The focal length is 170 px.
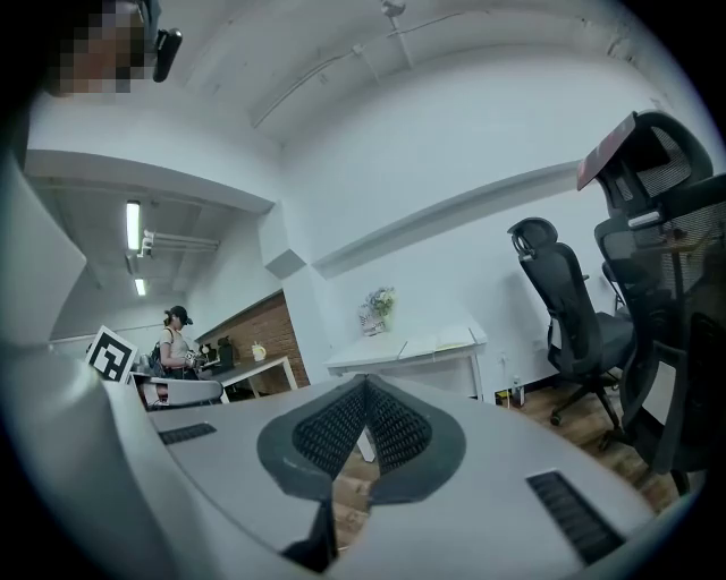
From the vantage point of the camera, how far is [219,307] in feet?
8.395

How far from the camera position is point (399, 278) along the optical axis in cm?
127.6

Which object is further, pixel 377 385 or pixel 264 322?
pixel 264 322

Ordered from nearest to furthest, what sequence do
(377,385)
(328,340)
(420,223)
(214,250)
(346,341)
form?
1. (377,385)
2. (420,223)
3. (328,340)
4. (346,341)
5. (214,250)

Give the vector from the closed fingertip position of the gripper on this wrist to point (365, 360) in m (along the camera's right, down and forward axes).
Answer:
(0.007, 0.271, 0.661)

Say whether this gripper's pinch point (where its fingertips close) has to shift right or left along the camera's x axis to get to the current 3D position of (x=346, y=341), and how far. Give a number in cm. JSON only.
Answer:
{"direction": "left", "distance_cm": 16.7}

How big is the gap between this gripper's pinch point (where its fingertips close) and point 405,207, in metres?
1.186

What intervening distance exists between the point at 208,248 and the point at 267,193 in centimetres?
229.0

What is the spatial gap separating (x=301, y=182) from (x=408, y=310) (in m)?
1.573

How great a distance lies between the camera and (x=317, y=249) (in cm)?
141.2

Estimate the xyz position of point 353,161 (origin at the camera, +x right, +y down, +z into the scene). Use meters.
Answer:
(-0.104, -1.089, 1.225)

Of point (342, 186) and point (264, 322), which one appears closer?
point (342, 186)

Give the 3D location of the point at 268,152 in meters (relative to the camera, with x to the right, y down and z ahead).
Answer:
(-1.089, -1.561, 1.444)

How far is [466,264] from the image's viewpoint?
3.504ft

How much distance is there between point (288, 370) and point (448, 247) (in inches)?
75.11

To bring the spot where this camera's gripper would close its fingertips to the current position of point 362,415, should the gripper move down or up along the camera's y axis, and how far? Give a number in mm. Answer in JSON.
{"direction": "down", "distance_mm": 28}

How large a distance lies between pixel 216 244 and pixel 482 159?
386.1 cm

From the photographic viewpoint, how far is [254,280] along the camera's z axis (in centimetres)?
194.8

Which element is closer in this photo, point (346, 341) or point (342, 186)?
point (342, 186)

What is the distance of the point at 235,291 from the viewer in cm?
222.1

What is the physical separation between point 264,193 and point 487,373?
2.010 m

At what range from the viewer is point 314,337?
143.6 centimetres

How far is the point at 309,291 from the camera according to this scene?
1439mm

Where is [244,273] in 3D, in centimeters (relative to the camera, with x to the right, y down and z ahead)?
(-167.2, -25.0, 206.7)

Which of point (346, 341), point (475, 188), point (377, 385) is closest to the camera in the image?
point (377, 385)

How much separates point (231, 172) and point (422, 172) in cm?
151.5

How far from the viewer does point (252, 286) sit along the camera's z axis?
198.5 cm
